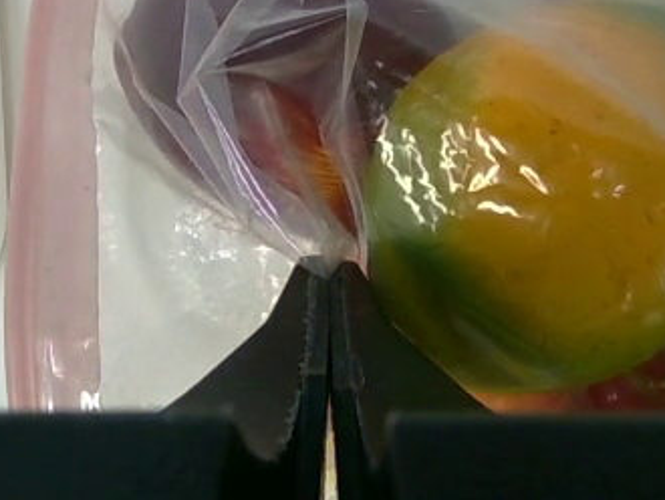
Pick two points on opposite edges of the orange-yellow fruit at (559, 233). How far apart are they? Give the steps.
True size ~ 6.4 cm
Edge pixels: (544, 11), (570, 385)
Apparent size = sqrt((570 - 544)**2 + (385 - 11)**2) = 375 px
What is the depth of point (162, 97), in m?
0.18
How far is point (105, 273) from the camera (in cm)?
29.5
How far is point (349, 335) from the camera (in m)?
0.10
